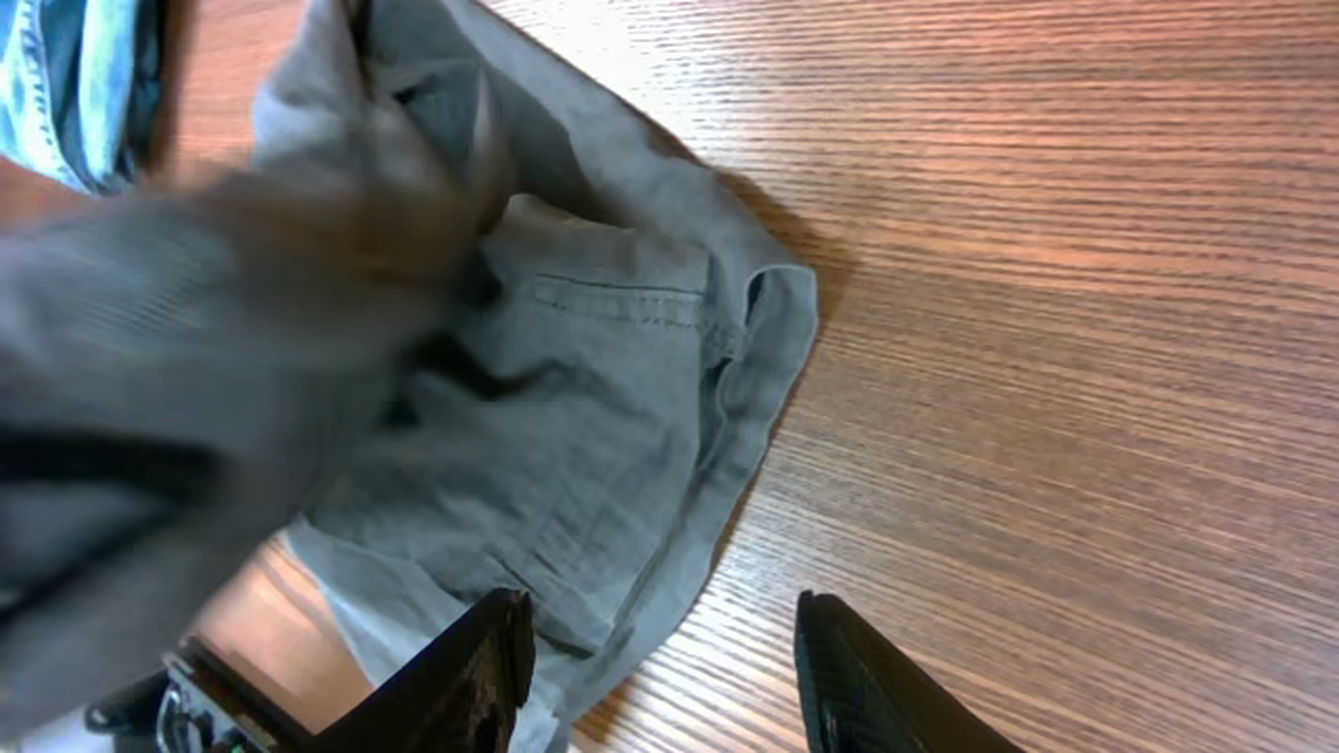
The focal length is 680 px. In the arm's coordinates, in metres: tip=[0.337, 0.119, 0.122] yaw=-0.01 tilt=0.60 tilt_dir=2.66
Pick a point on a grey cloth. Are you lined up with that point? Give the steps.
Grey cloth: at (505, 411)
Spot straight below the gripper: (892, 428)
Error right in the picture ≈ -0.153 m
Error up in the picture ≈ -0.012 m (as if seen from straight overhead; perspective puts the point's pixel above the landing spot)
Picture right, in the arm's axes = (cos(yaw), sin(yaw)) = (cos(-0.01), sin(-0.01)) = (1.000, -0.010)
Picture up, in the arm's axes = (-sin(yaw), cos(yaw)) = (0.010, 1.000)
Move = error right * picture right + error up * picture up = -0.153 * (1.000, -0.010) + (-0.012) * (0.010, 1.000) = (-0.153, -0.010) m
New position = tip + move = (0.337, 0.119) + (-0.153, -0.010) = (0.184, 0.109) m
Distance to move = sqrt((-0.153)^2 + (-0.010)^2) = 0.153 m
Lined up (within 0.02 m)? 0.153 >= 0.02, so no
